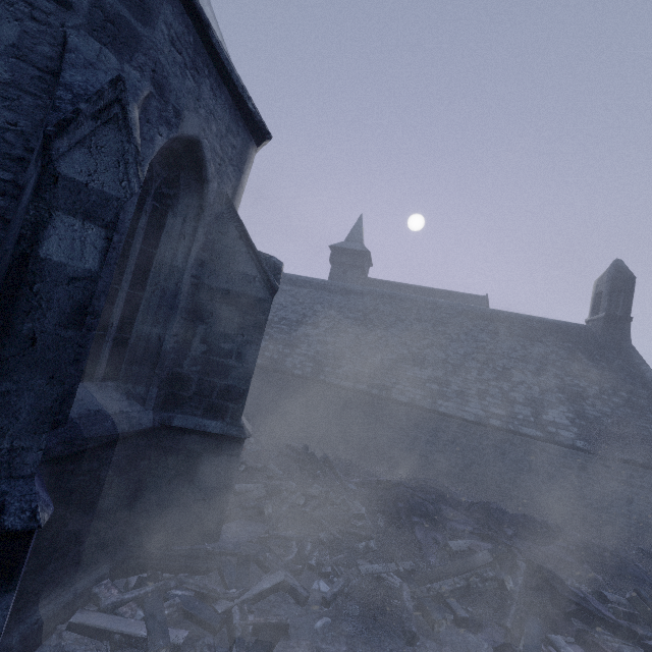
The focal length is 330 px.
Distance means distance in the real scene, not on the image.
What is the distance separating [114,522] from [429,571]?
18.6 ft

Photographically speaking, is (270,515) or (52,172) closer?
(52,172)

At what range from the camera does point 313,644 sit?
4.50 meters

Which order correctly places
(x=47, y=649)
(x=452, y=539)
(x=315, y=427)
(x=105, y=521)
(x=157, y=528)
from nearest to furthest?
1. (x=47, y=649)
2. (x=105, y=521)
3. (x=157, y=528)
4. (x=452, y=539)
5. (x=315, y=427)

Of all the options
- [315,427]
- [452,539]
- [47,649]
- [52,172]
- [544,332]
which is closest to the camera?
[52,172]

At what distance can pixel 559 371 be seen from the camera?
1546 centimetres

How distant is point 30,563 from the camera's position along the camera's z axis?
3357 mm

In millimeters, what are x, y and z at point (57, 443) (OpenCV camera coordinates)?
(-2720, 1192, 3303)

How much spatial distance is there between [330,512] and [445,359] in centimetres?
1059

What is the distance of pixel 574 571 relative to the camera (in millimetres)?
7570

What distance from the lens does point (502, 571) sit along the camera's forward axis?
681 centimetres

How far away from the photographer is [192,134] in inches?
174

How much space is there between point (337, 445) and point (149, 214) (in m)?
12.2

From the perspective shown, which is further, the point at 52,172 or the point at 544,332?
the point at 544,332

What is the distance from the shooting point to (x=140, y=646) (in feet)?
11.8

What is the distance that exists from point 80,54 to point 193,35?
5.13ft

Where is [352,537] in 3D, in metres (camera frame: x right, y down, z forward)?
(0.58, 4.54, 7.00)

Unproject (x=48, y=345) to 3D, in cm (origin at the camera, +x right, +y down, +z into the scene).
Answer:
(-199, 14, 234)

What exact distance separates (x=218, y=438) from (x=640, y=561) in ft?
40.6

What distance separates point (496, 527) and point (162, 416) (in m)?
9.03

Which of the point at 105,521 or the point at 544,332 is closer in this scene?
the point at 105,521

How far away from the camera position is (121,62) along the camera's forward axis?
3301 millimetres

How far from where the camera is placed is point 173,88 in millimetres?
3914
